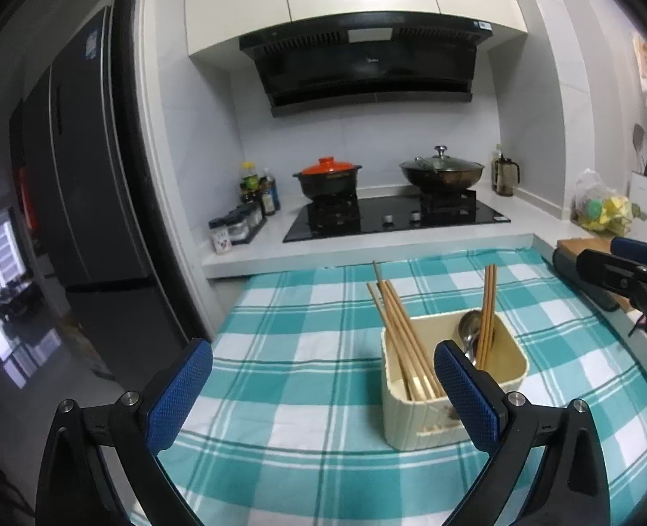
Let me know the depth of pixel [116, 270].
75 centimetres
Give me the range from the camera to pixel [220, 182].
91 centimetres
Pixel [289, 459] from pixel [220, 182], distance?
91 centimetres
